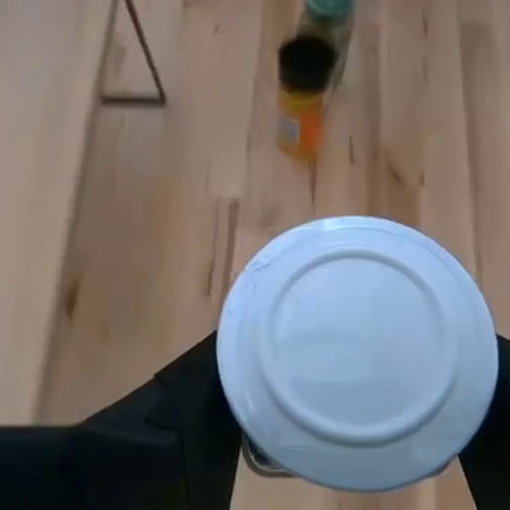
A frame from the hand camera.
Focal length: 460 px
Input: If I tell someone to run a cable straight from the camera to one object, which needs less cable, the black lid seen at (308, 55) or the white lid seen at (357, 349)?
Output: The white lid
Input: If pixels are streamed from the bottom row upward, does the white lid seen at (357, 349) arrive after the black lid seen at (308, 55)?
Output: No
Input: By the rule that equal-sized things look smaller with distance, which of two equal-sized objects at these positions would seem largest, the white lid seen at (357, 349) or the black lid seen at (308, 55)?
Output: The white lid
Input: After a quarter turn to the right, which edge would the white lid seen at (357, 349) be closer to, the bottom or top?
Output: Bottom
